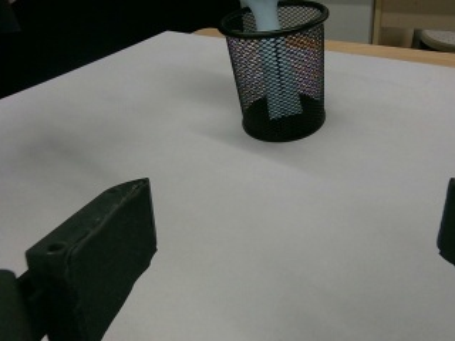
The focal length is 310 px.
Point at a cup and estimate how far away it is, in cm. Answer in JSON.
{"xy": [280, 67], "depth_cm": 23.7}
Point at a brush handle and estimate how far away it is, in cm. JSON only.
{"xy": [277, 91], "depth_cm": 25.1}
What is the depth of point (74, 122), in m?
0.364
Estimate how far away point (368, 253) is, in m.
0.184
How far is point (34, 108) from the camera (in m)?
0.412
